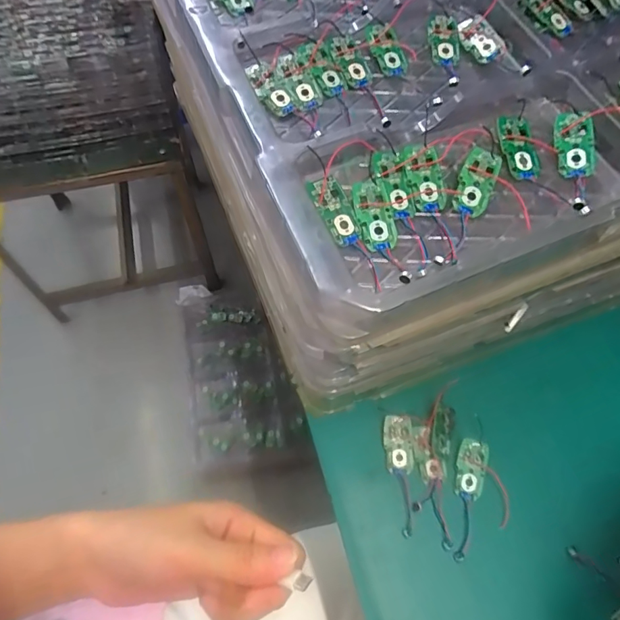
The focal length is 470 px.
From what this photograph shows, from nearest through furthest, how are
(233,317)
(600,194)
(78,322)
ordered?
(600,194)
(233,317)
(78,322)

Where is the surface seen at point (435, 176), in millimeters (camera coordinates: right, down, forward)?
(68, -73, 256)

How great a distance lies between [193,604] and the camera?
0.417 meters

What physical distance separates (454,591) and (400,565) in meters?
0.034

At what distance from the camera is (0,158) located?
0.838 metres

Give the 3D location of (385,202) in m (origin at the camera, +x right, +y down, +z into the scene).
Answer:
(0.040, -0.057, 0.250)

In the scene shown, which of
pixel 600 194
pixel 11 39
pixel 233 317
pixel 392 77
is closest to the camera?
pixel 600 194

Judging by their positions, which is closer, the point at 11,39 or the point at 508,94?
the point at 508,94

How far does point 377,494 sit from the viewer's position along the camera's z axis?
0.312 metres

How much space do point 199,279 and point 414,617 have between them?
3.415 ft

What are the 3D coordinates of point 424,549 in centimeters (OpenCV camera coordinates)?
(7.2, 15.0, 29.5)

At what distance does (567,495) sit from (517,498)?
0.034m

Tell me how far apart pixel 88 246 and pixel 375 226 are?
4.637 feet

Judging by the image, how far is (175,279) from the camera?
119.3 centimetres

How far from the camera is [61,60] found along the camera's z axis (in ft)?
2.495

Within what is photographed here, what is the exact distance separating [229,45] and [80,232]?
4.421 feet

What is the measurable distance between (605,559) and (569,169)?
237 mm

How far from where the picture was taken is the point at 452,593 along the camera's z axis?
0.927 ft

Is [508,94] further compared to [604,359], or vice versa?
[604,359]

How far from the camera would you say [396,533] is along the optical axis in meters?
0.301

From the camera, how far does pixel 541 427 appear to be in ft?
1.084

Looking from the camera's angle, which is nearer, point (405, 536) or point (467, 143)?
point (467, 143)

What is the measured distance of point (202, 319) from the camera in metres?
1.120
